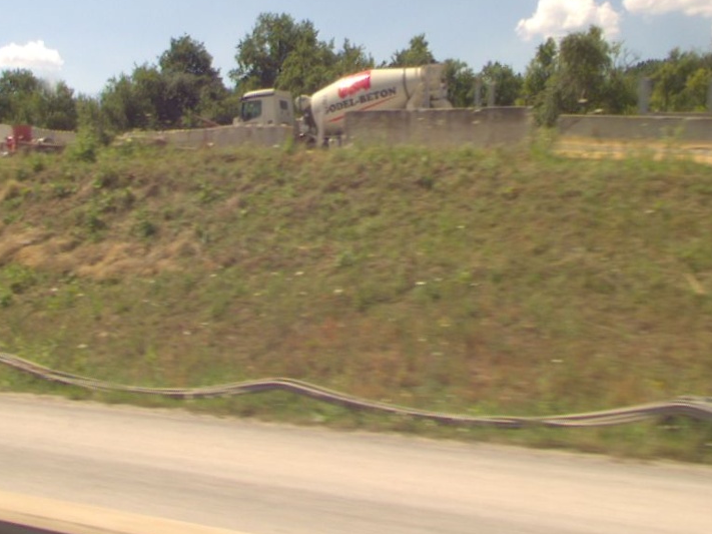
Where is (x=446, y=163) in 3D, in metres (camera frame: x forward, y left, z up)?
(17.62, -1.56, 1.77)

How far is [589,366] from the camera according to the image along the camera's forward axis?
11316 millimetres

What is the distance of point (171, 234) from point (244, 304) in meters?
3.68

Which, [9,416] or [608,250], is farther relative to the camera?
[608,250]

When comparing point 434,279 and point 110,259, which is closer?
point 434,279

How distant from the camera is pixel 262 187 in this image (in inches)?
725

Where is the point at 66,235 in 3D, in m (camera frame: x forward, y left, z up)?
(18.51, 5.59, 0.58)

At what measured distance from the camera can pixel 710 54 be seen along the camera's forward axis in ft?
270

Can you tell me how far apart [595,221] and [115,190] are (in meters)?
9.76

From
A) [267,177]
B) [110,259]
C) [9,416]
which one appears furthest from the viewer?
[267,177]

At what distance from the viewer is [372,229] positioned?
16.3m

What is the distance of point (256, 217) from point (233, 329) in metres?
3.71

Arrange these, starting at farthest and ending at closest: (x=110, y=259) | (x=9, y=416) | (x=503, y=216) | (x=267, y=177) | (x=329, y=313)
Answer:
1. (x=267, y=177)
2. (x=110, y=259)
3. (x=503, y=216)
4. (x=329, y=313)
5. (x=9, y=416)

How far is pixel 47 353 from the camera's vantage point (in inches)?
491

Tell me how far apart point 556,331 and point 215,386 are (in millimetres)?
4599

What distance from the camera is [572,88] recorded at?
215 feet

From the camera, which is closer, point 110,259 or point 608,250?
point 608,250

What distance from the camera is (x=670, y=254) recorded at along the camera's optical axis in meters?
13.9

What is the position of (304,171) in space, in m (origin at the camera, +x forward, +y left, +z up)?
(18.49, 0.98, 1.73)

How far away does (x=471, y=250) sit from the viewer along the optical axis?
49.4 feet

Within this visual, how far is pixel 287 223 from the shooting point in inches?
668

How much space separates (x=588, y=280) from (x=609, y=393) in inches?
125

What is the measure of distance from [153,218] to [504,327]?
801 cm
